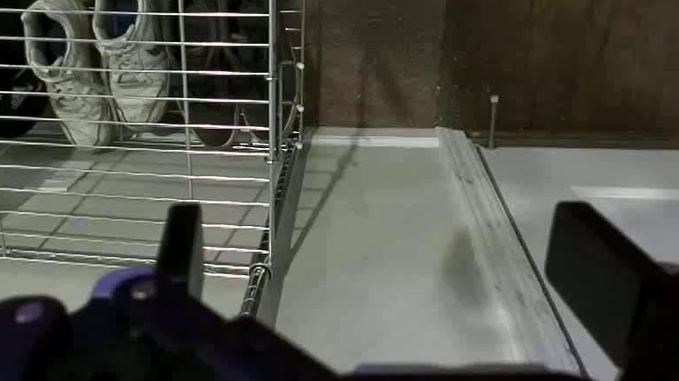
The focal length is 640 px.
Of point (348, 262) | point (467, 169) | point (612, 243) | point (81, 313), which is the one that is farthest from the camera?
point (467, 169)

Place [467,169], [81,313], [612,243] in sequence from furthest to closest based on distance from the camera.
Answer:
1. [467,169]
2. [612,243]
3. [81,313]

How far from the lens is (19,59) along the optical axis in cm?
55.0

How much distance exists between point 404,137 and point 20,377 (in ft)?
2.32

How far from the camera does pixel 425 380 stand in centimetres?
9.8

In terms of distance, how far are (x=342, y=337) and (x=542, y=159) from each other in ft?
1.26

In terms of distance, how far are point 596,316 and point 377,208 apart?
19.59 inches

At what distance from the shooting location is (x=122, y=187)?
654 millimetres

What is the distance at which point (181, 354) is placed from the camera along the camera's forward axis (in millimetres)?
93

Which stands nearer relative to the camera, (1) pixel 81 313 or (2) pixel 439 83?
(1) pixel 81 313

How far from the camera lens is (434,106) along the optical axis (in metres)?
0.77

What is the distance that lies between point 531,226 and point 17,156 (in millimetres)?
547

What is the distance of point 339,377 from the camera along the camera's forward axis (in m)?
0.09

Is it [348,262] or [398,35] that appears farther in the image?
[398,35]

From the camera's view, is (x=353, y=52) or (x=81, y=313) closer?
(x=81, y=313)

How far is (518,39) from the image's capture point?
0.74 metres

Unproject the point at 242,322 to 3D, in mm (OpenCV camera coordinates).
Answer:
(-15, 21, 99)

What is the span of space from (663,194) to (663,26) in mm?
186

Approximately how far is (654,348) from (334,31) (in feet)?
2.20

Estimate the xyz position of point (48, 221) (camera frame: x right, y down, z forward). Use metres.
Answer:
(-0.276, 0.030, 0.586)

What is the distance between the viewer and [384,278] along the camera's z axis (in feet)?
1.80

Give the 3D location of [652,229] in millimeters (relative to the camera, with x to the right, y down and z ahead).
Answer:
(286, 35, 638)

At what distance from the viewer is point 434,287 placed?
54.1 cm
